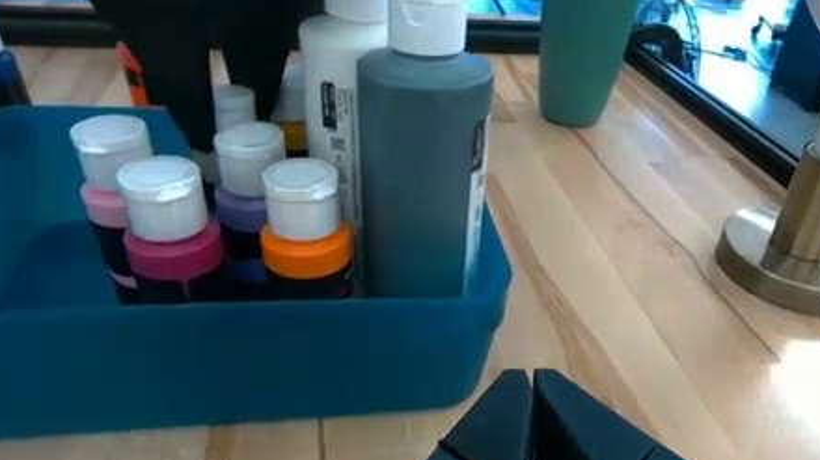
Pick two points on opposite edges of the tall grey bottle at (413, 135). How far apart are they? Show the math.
Physical size ≈ 4.6 cm
Edges: (360, 135), (487, 135)
Size in pixels = 487 − 360 = 127 px
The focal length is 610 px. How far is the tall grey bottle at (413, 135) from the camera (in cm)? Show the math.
Depth = focal length × physical size ÷ size in pixels = 610 × 4.6 ÷ 127 = 22.1 cm
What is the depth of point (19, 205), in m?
0.34
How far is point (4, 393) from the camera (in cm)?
21.8
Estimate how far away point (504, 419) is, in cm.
8.3
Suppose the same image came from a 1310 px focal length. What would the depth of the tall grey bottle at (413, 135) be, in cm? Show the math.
Depth = focal length × physical size ÷ size in pixels = 1310 × 4.6 ÷ 127 = 47.4 cm
